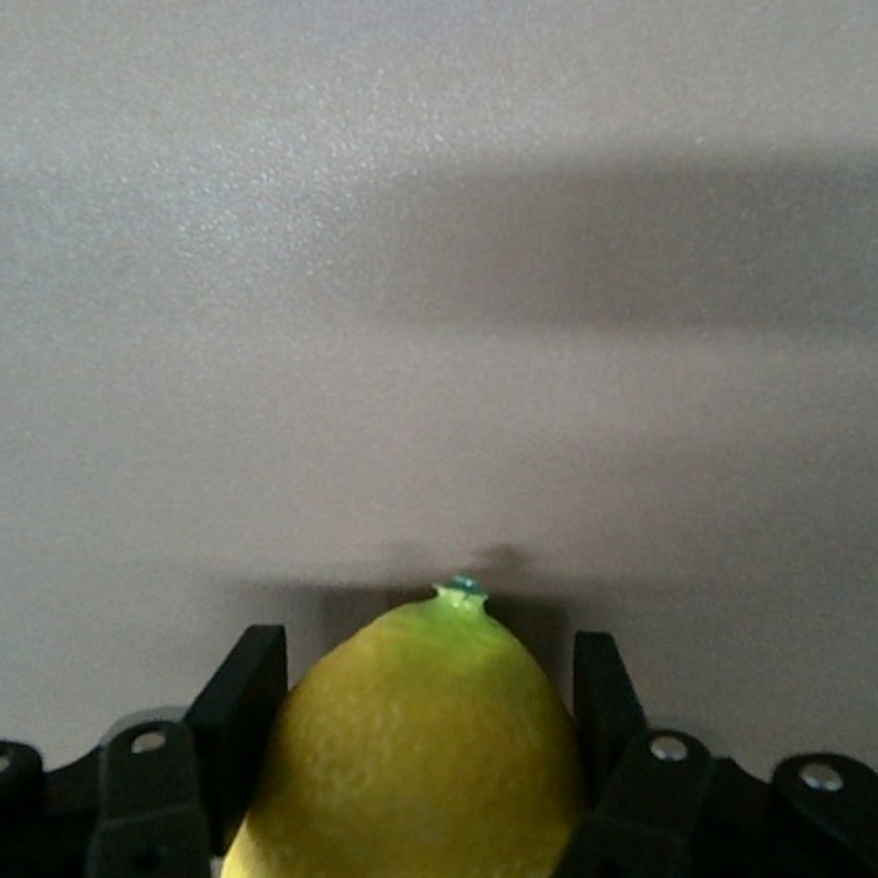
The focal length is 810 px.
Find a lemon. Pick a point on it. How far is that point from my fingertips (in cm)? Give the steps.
Where the fingertips would meet: at (429, 692), depth ≈ 16.4 cm
Lemon: at (420, 758), depth ≈ 11.5 cm
Ahead = object depth - fingertip depth = 11.5 - 16.4 = -4.9 cm
Right of the fingertips ≈ 0.2 cm
Down from the fingertips ≈ -0.9 cm
Total distance = √(ahead² + right² + down²) = √((-4.9)² + 0.2² + (-0.9)²) = 5.0 cm
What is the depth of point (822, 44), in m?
0.134
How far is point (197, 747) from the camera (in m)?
0.117
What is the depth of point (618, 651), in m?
0.161
